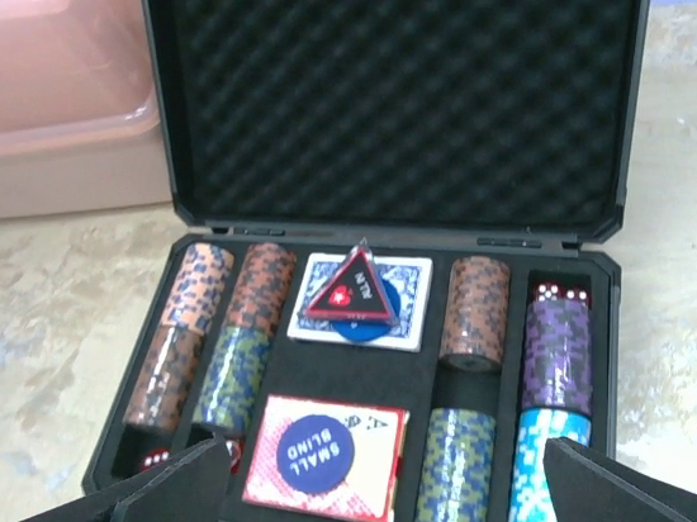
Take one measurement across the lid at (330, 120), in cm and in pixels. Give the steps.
Physical size ≈ 33.0 cm
Edges: (162, 120), (633, 120)
Apparent size = 633 - 162 = 471 px
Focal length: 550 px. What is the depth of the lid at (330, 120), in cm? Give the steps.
Distance = focal length × physical size / apparent size = 550 × 33.0 / 471 = 38.5 cm
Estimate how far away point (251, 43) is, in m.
0.39
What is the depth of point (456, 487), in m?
0.30
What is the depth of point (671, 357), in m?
0.37
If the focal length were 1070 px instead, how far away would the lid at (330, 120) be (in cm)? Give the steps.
Distance = focal length × physical size / apparent size = 1070 × 33.0 / 471 = 75.0 cm
